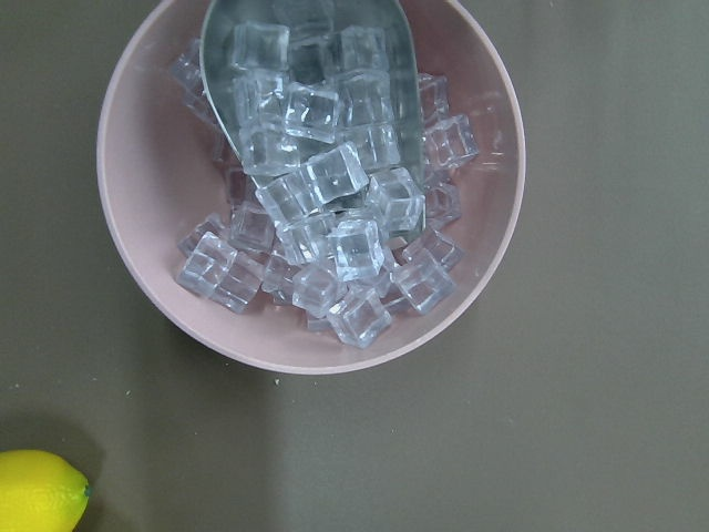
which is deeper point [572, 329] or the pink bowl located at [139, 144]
point [572, 329]
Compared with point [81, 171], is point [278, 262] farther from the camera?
no
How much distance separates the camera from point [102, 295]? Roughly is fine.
13 inches
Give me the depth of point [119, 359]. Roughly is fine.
13 inches
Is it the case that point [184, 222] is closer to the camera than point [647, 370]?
yes
